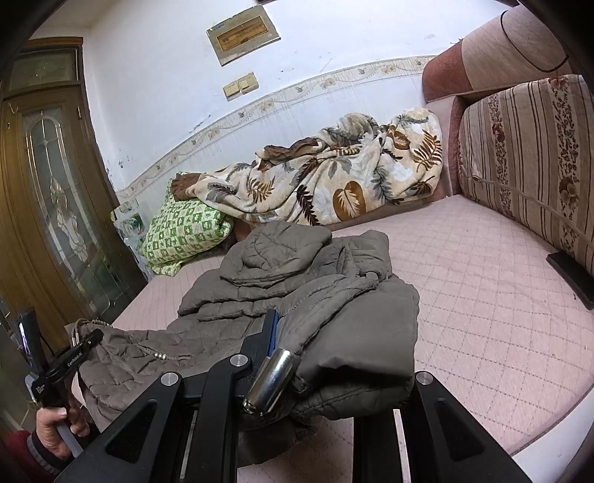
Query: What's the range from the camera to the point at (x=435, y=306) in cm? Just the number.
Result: 30.3
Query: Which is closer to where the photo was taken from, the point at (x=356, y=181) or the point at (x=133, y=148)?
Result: point at (x=356, y=181)
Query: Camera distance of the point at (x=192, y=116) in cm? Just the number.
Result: 95.2
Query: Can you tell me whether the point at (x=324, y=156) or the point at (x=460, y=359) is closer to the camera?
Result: point at (x=460, y=359)
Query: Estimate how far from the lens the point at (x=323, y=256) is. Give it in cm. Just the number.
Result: 44.1
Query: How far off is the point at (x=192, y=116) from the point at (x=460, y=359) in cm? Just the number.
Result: 135.6
